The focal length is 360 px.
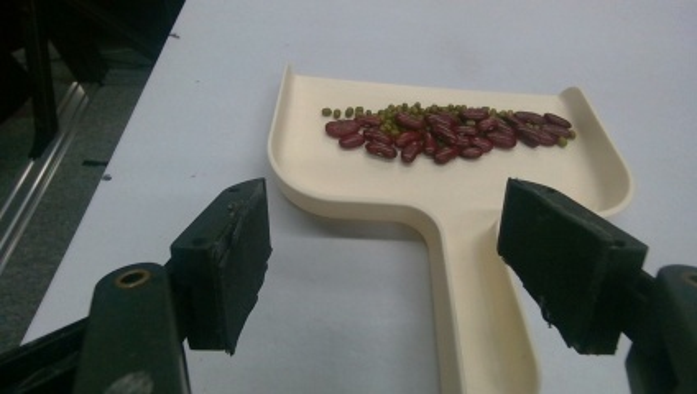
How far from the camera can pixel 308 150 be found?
0.617 feet

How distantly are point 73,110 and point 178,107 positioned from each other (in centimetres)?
117.4

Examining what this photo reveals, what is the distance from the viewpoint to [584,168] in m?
0.19

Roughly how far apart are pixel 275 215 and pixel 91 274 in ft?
0.25

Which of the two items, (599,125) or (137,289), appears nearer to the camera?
(137,289)

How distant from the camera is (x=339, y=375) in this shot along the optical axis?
126 millimetres

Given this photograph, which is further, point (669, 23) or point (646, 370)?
point (669, 23)

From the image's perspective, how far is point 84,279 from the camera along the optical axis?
141 millimetres

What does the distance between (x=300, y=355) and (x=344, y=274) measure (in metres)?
0.04

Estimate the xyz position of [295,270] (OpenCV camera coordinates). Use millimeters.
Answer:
(-22, 30, 149)

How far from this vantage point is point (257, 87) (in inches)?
8.51

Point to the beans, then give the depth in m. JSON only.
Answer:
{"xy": [444, 133], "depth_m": 0.192}

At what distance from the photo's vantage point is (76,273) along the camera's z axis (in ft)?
0.47

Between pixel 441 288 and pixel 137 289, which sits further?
pixel 441 288

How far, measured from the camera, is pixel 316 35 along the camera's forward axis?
255mm

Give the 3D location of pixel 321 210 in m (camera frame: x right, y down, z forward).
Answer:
(-0.012, 0.006, 0.160)

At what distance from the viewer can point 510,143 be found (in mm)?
197

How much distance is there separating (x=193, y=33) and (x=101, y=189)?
0.14 meters
